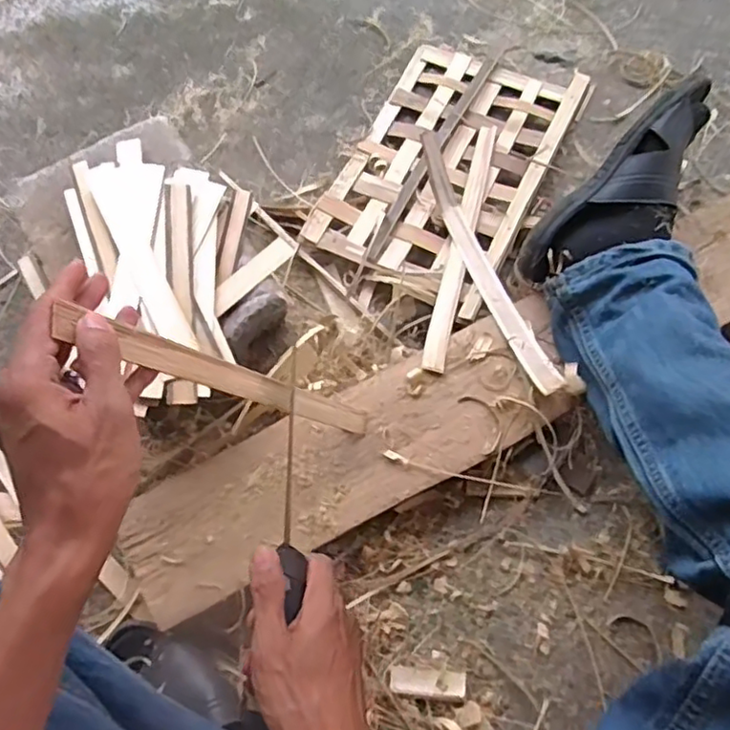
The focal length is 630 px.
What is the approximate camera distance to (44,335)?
12.97 inches

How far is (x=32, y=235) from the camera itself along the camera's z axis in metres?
0.657

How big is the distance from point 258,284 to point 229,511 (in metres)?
0.226

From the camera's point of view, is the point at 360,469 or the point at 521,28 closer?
the point at 360,469

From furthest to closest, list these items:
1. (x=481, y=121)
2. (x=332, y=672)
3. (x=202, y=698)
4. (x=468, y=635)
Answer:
(x=481, y=121) → (x=468, y=635) → (x=202, y=698) → (x=332, y=672)

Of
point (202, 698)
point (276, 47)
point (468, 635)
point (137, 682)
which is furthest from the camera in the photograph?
point (276, 47)

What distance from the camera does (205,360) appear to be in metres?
0.427

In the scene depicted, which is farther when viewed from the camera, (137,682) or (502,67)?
(502,67)

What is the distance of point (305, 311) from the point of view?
28.72 inches

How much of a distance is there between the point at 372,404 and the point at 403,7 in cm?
59.2

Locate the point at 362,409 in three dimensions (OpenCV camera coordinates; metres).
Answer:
(-0.002, 0.044, 0.627)

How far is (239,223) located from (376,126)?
0.258 m

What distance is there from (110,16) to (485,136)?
56.5cm

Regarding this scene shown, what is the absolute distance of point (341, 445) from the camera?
0.616m

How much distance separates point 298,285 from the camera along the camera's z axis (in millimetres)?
744

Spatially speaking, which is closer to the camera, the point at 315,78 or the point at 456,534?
the point at 456,534

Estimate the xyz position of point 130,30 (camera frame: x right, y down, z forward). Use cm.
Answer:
(-33.0, -47.1, 88.2)

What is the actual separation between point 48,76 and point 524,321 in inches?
28.75

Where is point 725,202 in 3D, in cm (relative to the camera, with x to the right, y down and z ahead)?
(39.2, -17.7, 68.1)

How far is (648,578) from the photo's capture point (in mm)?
609

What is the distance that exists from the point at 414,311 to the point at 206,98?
0.426m

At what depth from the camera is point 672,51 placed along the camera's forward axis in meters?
0.825

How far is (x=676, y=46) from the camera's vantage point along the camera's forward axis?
0.827 m
